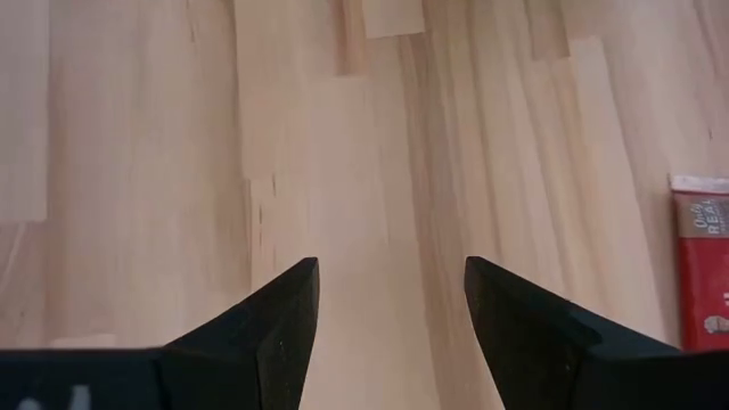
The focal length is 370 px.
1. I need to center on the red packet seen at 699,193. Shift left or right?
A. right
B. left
A
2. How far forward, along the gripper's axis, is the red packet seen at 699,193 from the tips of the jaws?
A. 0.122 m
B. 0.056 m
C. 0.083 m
A
